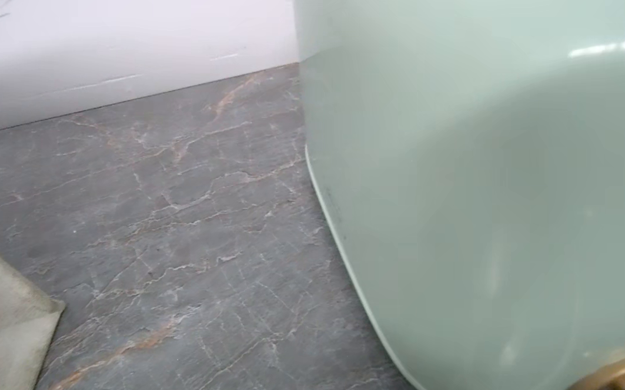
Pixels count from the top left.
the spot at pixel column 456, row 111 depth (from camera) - 9.3 centimetres
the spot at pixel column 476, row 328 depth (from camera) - 12.7 centimetres
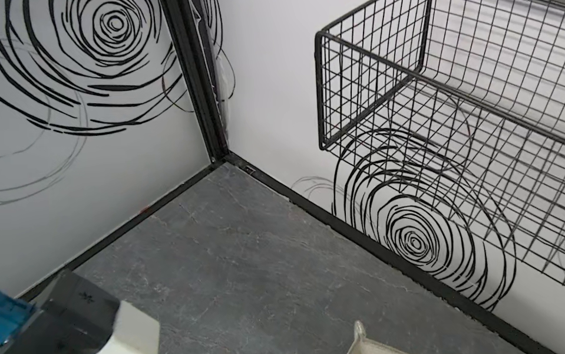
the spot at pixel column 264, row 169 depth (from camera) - 78.6 centimetres
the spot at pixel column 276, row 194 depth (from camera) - 71.4 centimetres
